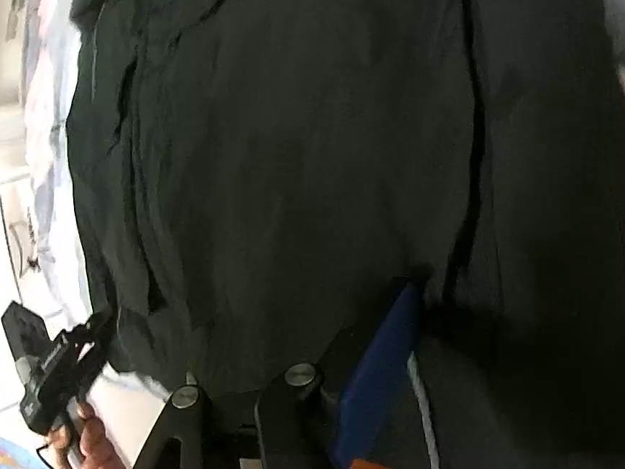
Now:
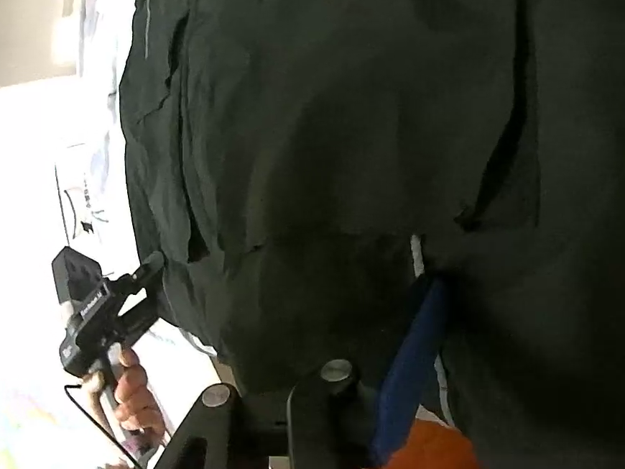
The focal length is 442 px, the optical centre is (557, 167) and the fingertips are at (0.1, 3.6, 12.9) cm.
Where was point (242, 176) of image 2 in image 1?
[203, 241]
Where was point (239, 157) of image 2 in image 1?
[199, 224]
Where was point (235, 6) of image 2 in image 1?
[188, 65]
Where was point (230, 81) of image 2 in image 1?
[186, 144]
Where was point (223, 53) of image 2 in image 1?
[178, 114]
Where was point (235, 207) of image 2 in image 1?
[198, 271]
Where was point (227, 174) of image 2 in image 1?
[187, 238]
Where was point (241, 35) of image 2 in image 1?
[195, 101]
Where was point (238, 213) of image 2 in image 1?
[202, 278]
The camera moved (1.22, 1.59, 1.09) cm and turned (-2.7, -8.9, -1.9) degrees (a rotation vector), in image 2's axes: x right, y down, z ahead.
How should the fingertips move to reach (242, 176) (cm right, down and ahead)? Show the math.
Match in image 1: (203, 241)
Lens distortion: too large to triangulate
Depth ≈ 14.8 cm
Right of the camera ≈ -13.0 cm
Down from the camera ≈ 0.4 cm
Offset = (right, down, depth) − fingertips = (-13.0, 0.4, 14.8) − (0.1, 3.6, 12.9) = (-13.1, -3.2, 1.9) cm
Is that point where the fingertips would close? no
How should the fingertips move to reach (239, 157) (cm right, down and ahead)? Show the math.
Match in image 1: (199, 224)
Lens distortion: too large to triangulate
Depth ≈ 14.8 cm
Right of the camera ≈ -13.2 cm
Down from the camera ≈ -0.4 cm
Offset = (right, down, depth) − fingertips = (-13.2, -0.4, 14.8) − (0.1, 3.6, 12.9) = (-13.3, -4.0, 1.9) cm
Is that point where the fingertips would close? no
